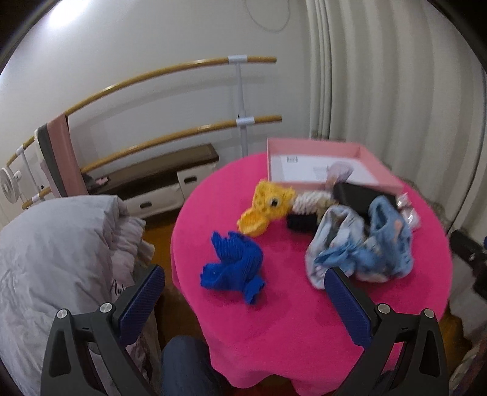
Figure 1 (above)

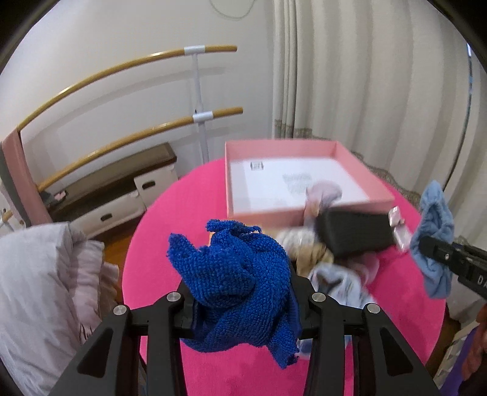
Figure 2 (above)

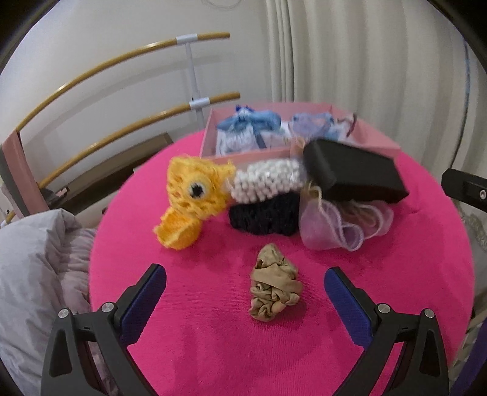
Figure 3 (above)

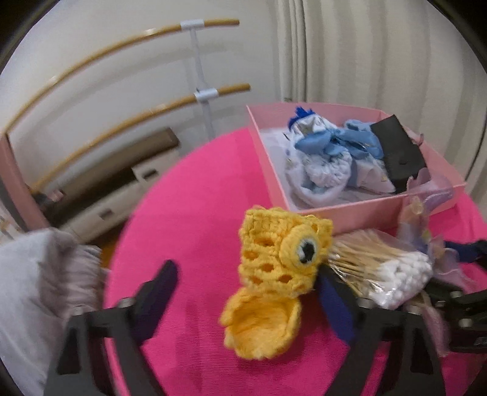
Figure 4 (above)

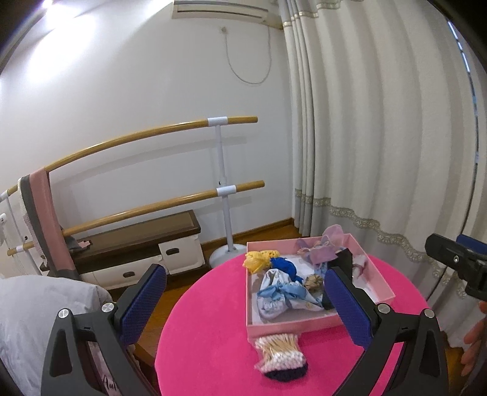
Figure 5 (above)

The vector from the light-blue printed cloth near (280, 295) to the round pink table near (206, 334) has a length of 5 inches.
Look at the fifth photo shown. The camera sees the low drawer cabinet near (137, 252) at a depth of 45 inches.
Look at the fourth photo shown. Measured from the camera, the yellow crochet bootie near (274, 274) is 3 inches away.
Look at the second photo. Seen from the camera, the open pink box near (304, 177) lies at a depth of 15 inches.
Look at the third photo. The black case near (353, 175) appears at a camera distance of 6 inches.
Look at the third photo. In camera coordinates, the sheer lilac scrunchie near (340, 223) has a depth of 6 inches.
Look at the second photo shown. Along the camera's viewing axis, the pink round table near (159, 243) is 10 inches out.
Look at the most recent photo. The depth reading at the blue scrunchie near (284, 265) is 13 inches.
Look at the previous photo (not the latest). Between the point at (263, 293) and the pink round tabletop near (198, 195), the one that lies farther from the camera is the pink round tabletop near (198, 195).
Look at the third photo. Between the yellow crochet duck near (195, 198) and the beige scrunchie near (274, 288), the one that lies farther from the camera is the yellow crochet duck.
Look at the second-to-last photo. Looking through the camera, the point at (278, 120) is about 10 inches away.
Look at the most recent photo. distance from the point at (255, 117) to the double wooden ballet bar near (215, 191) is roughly 22 inches
